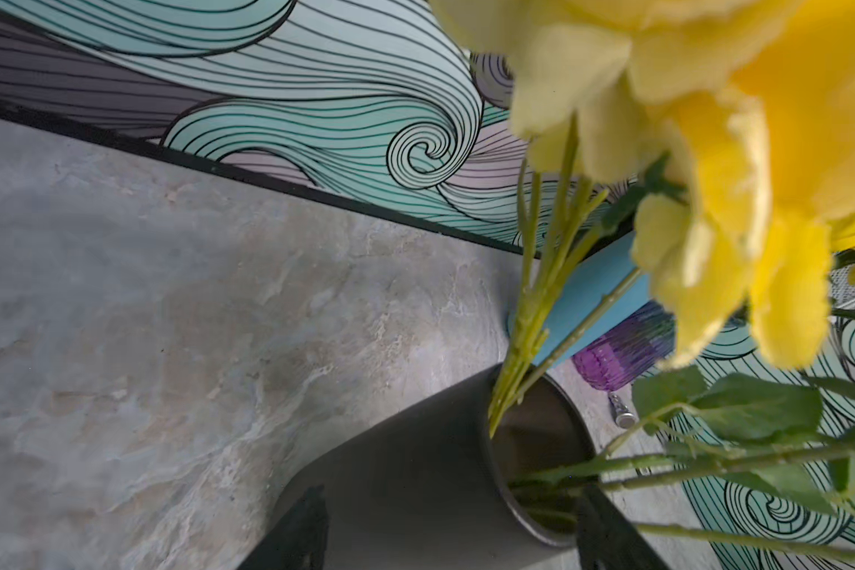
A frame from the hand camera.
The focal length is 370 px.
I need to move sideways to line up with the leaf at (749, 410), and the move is thirteen centimetres to the right.
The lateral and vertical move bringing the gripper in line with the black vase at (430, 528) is one centimetre to the left and seven centimetres down.
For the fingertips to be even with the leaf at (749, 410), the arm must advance six centimetres.
